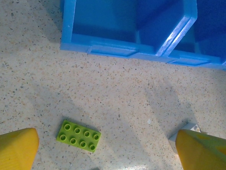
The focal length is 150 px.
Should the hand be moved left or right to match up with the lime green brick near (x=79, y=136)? left
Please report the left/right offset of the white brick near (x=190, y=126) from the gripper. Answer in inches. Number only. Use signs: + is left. -7
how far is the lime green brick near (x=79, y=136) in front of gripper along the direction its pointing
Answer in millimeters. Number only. 96
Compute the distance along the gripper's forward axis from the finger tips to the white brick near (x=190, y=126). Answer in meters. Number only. 0.16
